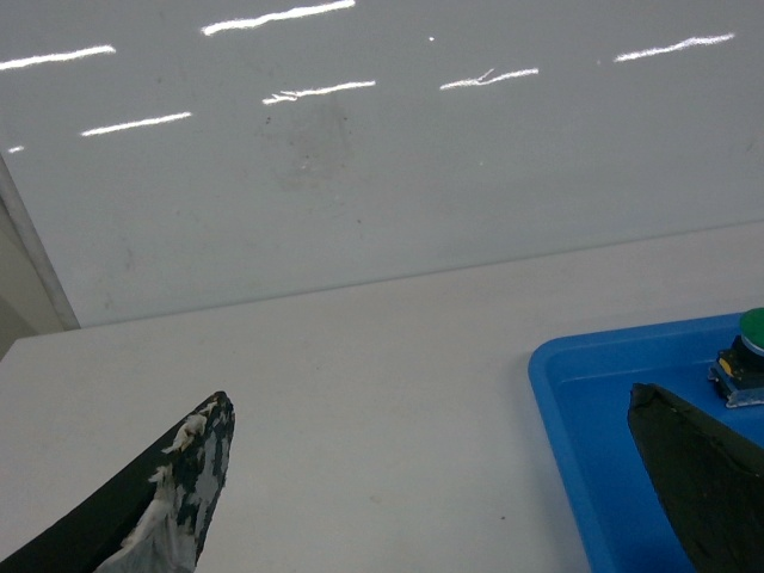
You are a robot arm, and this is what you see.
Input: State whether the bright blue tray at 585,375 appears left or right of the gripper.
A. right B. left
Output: A. right
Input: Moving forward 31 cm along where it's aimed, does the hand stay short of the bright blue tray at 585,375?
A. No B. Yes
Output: A. No
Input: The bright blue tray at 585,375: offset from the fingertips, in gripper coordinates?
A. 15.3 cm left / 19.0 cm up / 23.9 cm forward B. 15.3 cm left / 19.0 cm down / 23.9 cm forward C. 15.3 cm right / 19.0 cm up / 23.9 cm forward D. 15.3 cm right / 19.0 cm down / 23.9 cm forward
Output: D. 15.3 cm right / 19.0 cm down / 23.9 cm forward
